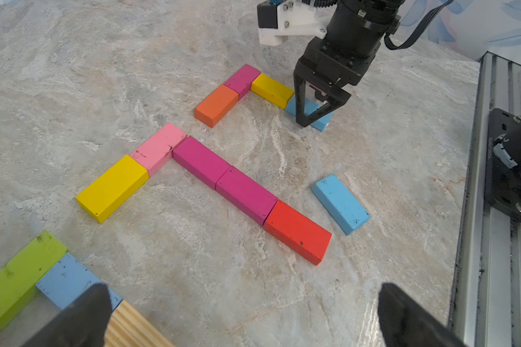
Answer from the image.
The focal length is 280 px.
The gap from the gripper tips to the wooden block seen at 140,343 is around 6.1 inches.
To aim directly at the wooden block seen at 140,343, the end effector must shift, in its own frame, down.
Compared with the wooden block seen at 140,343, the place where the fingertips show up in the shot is higher.
